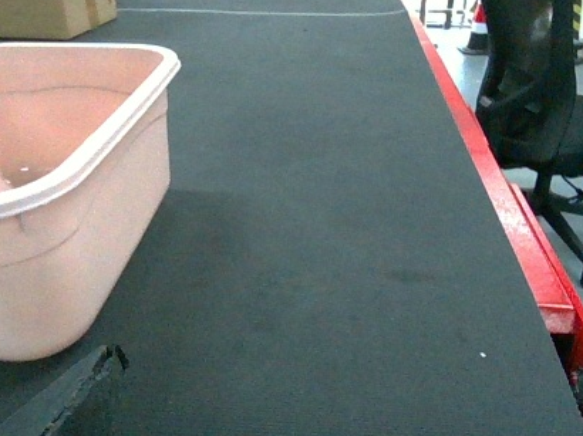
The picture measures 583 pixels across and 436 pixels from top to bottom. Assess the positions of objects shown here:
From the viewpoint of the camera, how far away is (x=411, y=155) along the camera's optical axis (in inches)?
28.29

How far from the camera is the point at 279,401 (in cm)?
37.1

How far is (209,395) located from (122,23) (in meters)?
1.235

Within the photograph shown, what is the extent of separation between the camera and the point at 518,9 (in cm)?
158.4

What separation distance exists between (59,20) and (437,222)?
99.9cm

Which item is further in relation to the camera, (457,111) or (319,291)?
(457,111)

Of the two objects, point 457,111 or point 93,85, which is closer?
point 93,85

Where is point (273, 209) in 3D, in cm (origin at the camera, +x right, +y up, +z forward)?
(-1.9, 0.8, 59.2)

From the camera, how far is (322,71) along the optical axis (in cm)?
102.9

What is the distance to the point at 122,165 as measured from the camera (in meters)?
0.428

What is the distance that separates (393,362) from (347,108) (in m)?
0.540

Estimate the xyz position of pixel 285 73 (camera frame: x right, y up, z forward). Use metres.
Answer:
(-0.012, 0.258, 1.021)

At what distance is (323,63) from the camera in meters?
1.075

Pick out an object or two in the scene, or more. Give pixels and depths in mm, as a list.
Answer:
- black office chair (553,94): 1584 mm

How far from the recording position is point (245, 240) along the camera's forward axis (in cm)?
54.0

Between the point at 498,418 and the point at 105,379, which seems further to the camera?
the point at 498,418

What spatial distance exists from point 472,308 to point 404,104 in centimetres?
50.4

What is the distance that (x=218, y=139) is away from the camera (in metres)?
0.760
